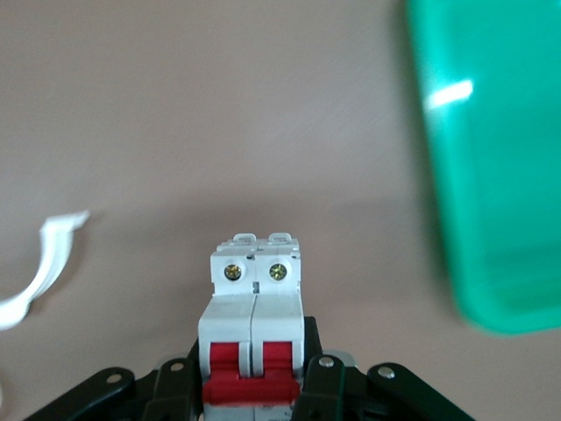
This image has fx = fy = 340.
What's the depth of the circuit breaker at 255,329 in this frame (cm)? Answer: Roughly 11.3 cm.
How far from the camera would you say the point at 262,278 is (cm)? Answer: I'd estimate 13.2 cm.
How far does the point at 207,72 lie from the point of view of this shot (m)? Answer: Close to 0.243 m.
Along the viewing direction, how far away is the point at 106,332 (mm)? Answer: 271 mm from the camera.
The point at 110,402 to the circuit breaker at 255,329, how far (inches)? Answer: Looks like 1.9 in.
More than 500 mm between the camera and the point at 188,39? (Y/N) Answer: N
